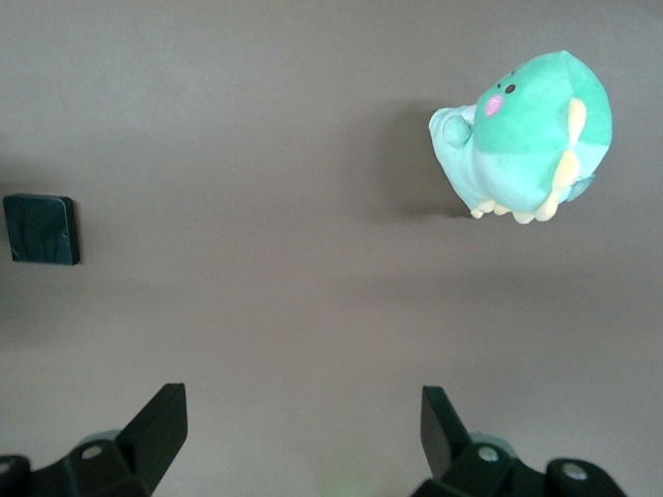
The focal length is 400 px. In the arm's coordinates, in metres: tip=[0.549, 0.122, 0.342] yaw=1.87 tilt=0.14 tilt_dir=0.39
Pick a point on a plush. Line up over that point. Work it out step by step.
Plush: pixel (519, 152)
Where the gripper would land: (318, 228)
Error right in the picture ≈ 0.161 m
Error up in the picture ≈ 0.094 m
Picture right, in the arm's axes = (cos(yaw), sin(yaw)) = (cos(1.87), sin(1.87)) = (-0.295, 0.956)
Picture up, in the arm's axes = (-sin(yaw), cos(yaw)) = (-0.956, -0.295)
Move = error right · picture right + error up · picture up = 0.161 · (-0.295, 0.956) + 0.094 · (-0.956, -0.295) = (-0.137, 0.126) m
Target = tip + move = (0.549, 0.122) + (-0.137, 0.126) = (0.412, 0.248) m
Length of the move = √((-0.137)² + 0.126²) = 0.186 m
Lined up to begin with (within 0.02 m)? 0.186 ≥ 0.02, so no
